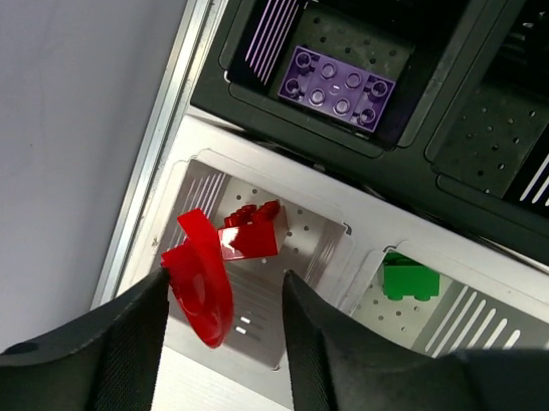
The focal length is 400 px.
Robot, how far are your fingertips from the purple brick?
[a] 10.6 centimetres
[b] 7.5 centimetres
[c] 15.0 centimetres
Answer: c
